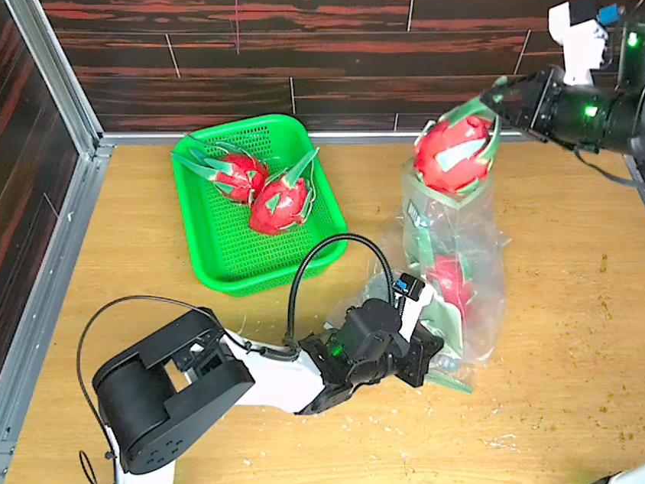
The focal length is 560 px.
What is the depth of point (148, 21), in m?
1.02
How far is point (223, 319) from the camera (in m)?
0.96
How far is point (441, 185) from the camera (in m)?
0.74
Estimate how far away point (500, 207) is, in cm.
111.9
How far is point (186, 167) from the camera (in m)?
1.06
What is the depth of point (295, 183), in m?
1.00
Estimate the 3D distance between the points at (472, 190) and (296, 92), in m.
0.57
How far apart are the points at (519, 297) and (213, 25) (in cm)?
73.9
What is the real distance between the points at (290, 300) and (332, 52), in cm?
51.2
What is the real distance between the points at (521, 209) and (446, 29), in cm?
38.1
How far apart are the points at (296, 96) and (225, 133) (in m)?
0.17
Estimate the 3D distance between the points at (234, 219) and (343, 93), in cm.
34.8
